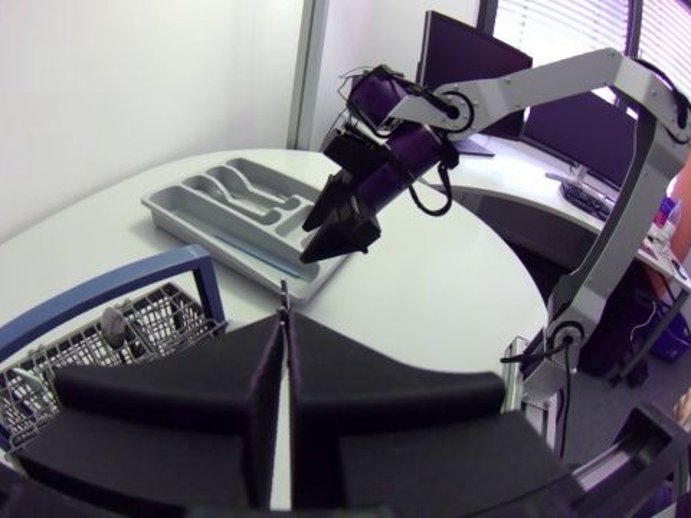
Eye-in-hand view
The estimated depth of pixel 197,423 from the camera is 0.04 meters.
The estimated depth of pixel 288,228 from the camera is 0.57 meters.
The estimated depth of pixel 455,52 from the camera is 1.02 meters.
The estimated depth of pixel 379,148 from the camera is 0.34 meters.
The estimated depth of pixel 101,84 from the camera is 0.48 meters.
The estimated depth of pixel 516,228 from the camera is 2.12 meters.
